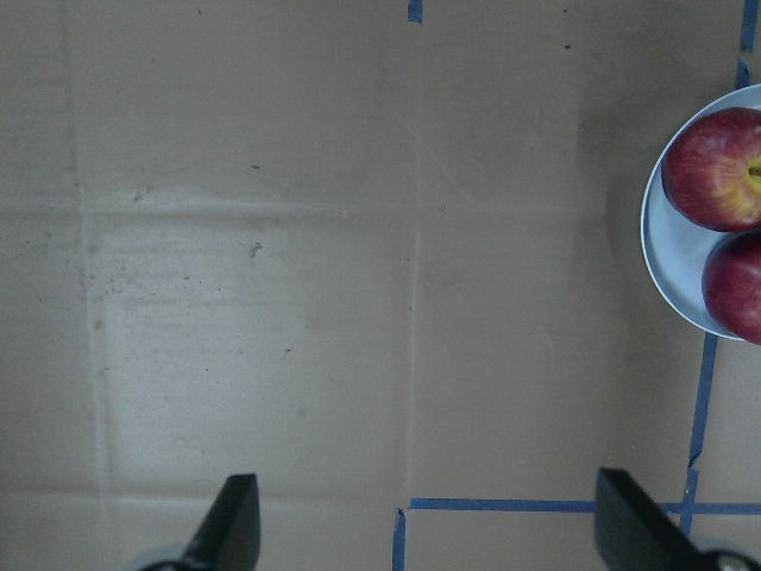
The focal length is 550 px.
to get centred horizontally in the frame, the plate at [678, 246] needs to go left.
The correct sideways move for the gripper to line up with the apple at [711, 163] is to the right.
